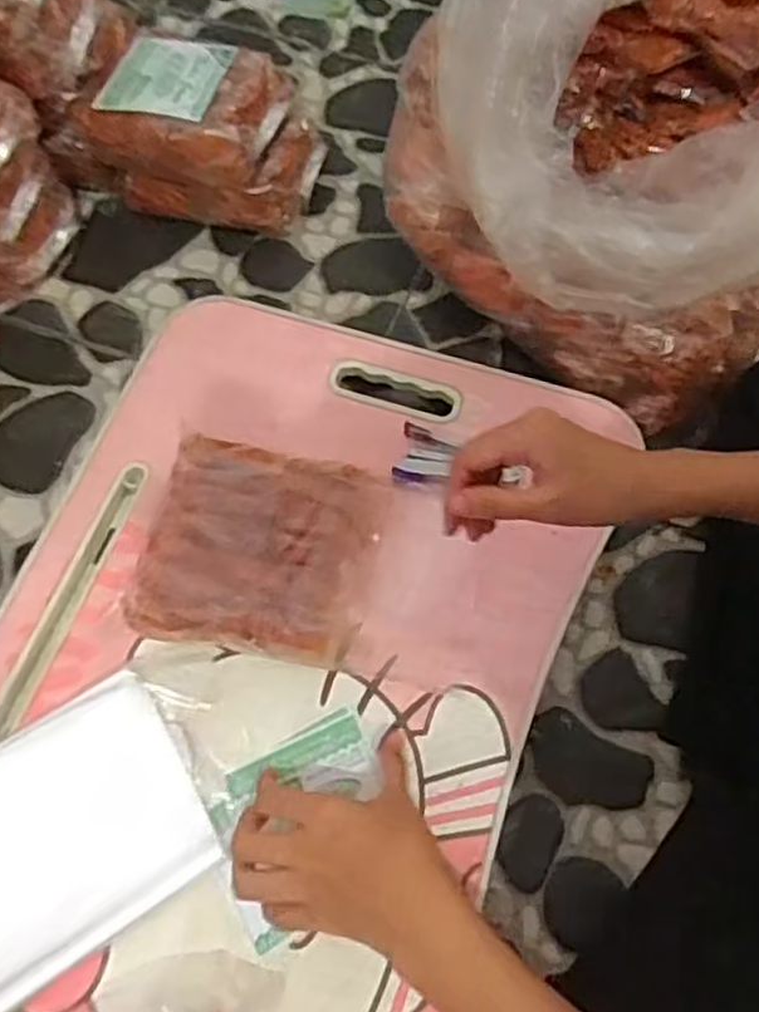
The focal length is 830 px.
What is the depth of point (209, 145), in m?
0.667
